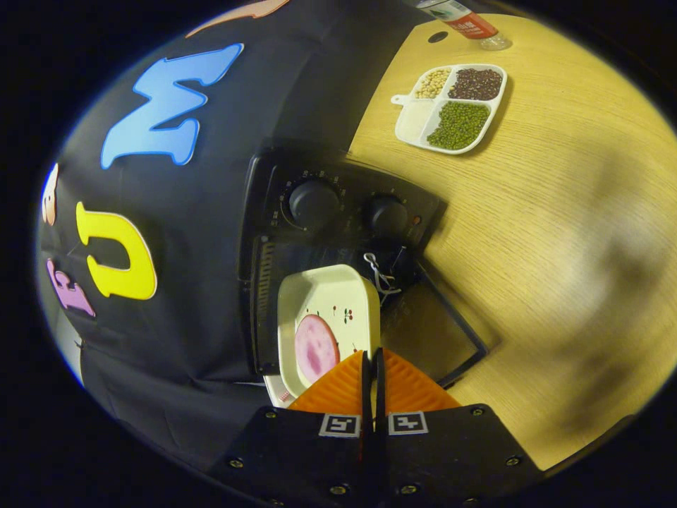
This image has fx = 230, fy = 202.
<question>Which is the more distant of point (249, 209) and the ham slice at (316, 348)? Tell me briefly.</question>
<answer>Farther: the ham slice at (316, 348)</answer>
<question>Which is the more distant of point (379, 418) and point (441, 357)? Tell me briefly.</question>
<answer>Farther: point (441, 357)</answer>
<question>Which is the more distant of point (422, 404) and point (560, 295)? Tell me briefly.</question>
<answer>Farther: point (560, 295)</answer>
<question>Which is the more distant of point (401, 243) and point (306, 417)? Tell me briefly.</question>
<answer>Farther: point (401, 243)</answer>
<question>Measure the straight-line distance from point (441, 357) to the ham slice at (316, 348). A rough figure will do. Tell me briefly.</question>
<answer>About 0.11m, straight-line.</answer>
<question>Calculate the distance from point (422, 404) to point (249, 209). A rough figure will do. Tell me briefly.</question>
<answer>About 0.17m apart.</answer>
